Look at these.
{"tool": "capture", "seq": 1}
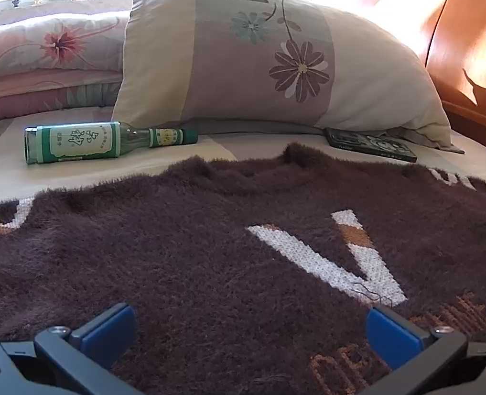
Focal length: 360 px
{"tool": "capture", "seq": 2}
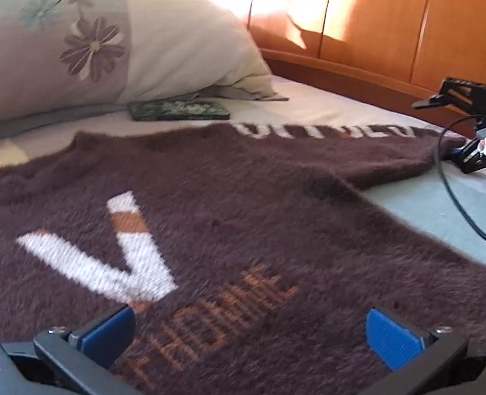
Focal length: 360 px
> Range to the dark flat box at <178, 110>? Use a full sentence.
The camera sees the dark flat box at <178, 110> at a depth of 544 mm.
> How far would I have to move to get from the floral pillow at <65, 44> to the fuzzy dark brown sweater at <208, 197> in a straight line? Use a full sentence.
The distance from the floral pillow at <65, 44> to the fuzzy dark brown sweater at <208, 197> is 350 mm.
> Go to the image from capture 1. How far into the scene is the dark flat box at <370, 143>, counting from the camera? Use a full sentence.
The dark flat box at <370, 143> sits 570 mm from the camera.
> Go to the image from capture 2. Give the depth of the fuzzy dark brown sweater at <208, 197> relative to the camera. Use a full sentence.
The camera is separated from the fuzzy dark brown sweater at <208, 197> by 302 mm.
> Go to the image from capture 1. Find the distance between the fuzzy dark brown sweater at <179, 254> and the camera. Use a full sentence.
From the look of it, the fuzzy dark brown sweater at <179, 254> is 242 mm from the camera.
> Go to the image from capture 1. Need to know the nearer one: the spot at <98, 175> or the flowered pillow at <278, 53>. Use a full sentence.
Comparing the spot at <98, 175> with the flowered pillow at <278, 53>, the nearer to the camera is the spot at <98, 175>.
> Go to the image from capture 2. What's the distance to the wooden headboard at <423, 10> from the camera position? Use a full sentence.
The wooden headboard at <423, 10> appears at a camera distance of 673 mm.
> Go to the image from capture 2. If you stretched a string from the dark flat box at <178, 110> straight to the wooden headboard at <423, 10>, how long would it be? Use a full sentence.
From the dark flat box at <178, 110> to the wooden headboard at <423, 10> it is 614 mm.
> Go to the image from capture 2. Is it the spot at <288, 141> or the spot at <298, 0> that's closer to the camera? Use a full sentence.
Out of the spot at <288, 141> and the spot at <298, 0>, closest to the camera is the spot at <288, 141>.
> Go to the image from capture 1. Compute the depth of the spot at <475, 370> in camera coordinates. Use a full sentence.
Seen from the camera, the spot at <475, 370> lies at a depth of 75 mm.
